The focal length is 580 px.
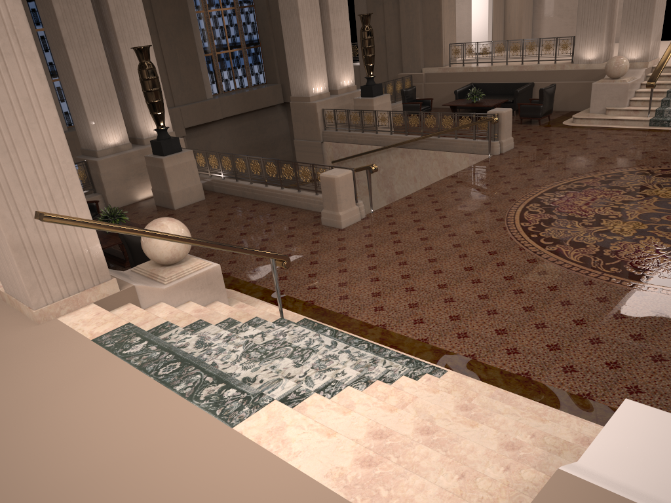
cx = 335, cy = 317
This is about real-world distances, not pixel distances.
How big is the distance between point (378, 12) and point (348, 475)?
59.8ft

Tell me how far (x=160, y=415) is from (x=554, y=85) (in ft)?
43.7

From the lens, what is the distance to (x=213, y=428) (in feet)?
10.9

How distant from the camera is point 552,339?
217 inches

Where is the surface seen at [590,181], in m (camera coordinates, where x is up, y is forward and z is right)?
(2.28, 9.63, 4.26)

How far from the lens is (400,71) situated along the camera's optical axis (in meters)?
18.2

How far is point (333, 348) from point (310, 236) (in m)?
4.13

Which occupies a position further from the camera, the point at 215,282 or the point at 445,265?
the point at 445,265

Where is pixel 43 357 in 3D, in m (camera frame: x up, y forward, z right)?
(-0.29, 4.30, -2.18)

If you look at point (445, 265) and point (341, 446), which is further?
point (445, 265)

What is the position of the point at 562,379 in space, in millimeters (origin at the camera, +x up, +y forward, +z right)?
(-530, 4945, 1945)

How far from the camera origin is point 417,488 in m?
2.74

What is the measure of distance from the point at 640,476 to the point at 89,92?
11175 mm

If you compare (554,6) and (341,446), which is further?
(554,6)

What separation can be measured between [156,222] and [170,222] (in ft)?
0.42

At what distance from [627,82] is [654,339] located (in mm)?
9932

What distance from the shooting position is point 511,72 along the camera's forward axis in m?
15.5

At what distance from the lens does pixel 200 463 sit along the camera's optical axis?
3.07m

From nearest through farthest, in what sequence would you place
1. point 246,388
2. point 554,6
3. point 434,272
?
point 246,388
point 434,272
point 554,6

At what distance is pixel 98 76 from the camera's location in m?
10.8

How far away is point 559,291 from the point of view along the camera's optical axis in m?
6.35

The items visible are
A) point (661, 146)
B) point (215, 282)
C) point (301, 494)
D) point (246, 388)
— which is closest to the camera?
point (301, 494)

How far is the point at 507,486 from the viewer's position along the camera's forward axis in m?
2.87
